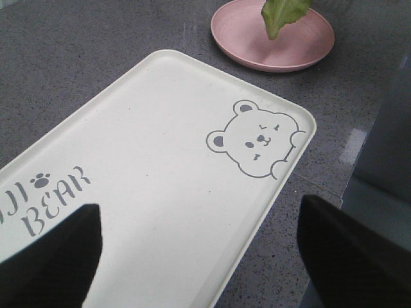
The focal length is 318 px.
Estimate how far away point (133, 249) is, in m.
0.313
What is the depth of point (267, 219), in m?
0.340
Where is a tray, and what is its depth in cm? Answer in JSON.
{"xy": [161, 161], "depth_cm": 37.8}
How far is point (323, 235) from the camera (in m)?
0.100
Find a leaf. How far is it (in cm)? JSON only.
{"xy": [283, 13], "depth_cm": 42.2}
